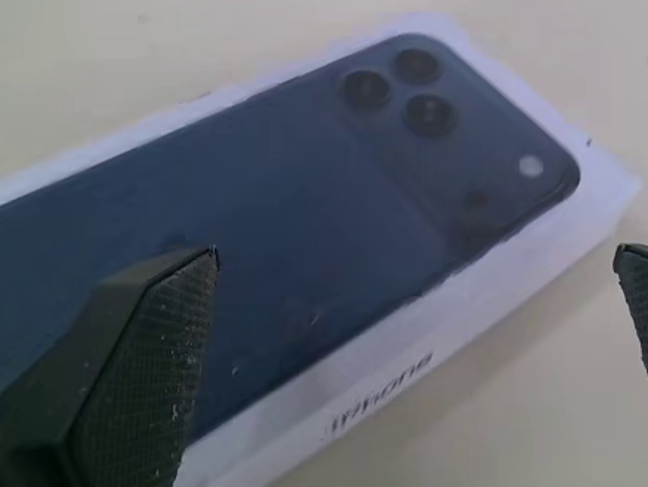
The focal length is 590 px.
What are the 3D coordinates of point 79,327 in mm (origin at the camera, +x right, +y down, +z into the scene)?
(-29, 10, 71)

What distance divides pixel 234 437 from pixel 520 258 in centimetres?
7.8

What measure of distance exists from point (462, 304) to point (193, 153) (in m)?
0.080

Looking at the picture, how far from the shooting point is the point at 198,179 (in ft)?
0.498

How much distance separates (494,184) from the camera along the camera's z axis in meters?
0.151

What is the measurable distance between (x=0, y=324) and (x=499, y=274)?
110 mm

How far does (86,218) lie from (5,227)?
18 millimetres

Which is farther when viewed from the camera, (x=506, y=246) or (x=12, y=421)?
(x=506, y=246)

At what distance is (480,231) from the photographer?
0.468 ft

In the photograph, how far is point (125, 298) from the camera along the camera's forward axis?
0.076 metres

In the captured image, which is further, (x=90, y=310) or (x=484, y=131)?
(x=484, y=131)

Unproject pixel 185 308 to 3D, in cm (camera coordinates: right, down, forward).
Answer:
(-2.0, 1.0, 8.9)

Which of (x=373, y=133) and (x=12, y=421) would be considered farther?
(x=373, y=133)

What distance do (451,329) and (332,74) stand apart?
3.30 inches

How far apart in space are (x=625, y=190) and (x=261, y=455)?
0.117 metres

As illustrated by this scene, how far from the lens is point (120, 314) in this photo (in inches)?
2.86

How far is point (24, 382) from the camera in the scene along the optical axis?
64 millimetres

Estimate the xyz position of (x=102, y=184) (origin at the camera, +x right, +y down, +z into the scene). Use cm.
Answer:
(-5.3, -1.4, 14.5)

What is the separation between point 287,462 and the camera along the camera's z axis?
132 millimetres

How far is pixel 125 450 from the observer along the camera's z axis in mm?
68

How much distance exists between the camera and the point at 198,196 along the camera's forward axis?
14.8 centimetres
